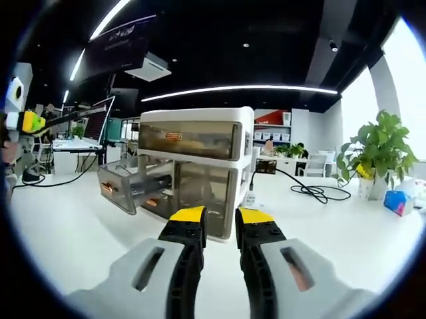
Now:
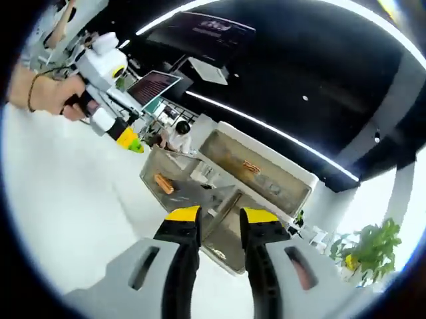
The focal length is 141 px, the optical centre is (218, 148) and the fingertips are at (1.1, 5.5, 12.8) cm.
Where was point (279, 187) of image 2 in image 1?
[211, 138]
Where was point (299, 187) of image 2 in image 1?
[228, 127]
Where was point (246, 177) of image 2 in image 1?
[178, 146]
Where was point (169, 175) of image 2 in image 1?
[113, 182]
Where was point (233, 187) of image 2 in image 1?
[172, 162]
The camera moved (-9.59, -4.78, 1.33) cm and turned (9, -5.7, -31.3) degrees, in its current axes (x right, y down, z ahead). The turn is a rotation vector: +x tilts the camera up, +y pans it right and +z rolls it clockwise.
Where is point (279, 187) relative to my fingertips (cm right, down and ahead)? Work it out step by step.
Match in image 1: (211, 138)
Lens distortion: too large to triangulate
Depth ≈ 21.2 cm
Right of the camera ≈ 10.1 cm
Down from the camera ≈ 6.5 cm
Offset = (right, down, depth) - fingertips = (10.1, 6.5, 21.2) - (1.1, 5.5, 12.8) = (9.0, 1.0, 8.4) cm
Between the fingers? no
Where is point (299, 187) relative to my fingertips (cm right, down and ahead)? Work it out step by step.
Match in image 1: (228, 127)
Lens distortion: too large to triangulate
Depth ≈ 20.1 cm
Right of the camera ≈ 13.4 cm
Down from the camera ≈ 6.4 cm
Offset = (right, down, depth) - fingertips = (13.4, 6.4, 20.1) - (1.1, 5.5, 12.8) = (12.3, 0.9, 7.3) cm
Between the fingers? no
